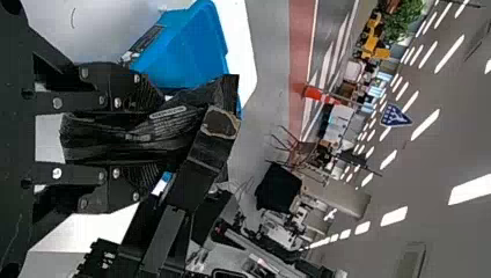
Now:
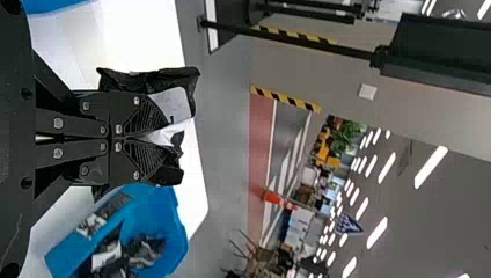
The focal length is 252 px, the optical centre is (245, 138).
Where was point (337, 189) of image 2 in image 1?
[382, 85]
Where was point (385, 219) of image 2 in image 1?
[436, 111]
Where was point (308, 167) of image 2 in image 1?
[352, 61]
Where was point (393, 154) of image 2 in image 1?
[460, 37]
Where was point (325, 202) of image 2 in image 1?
[368, 99]
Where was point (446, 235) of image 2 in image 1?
out of view
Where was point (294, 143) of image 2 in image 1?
[338, 34]
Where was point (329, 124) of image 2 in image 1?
[381, 8]
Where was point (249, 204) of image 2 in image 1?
[290, 102]
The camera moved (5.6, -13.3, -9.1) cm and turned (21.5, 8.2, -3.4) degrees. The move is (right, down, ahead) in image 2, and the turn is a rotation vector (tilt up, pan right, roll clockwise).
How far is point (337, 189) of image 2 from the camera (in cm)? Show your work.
Same point in image 1: (382, 85)
Lens distortion: small
Without the rotation = (382, 85) rotated by (-21.5, -8.2, 3.4) degrees = (338, 188)
Disparity in x = 338 - 337 = 1 px, too small to triangulate
Depth: about 944.1 cm
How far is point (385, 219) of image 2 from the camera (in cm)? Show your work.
Same point in image 1: (436, 111)
Lens distortion: small
Without the rotation = (436, 111) rotated by (-21.5, -8.2, 3.4) degrees = (389, 216)
Disparity in x = 389 - 385 = 4 px, too small to triangulate
Depth: about 538.6 cm
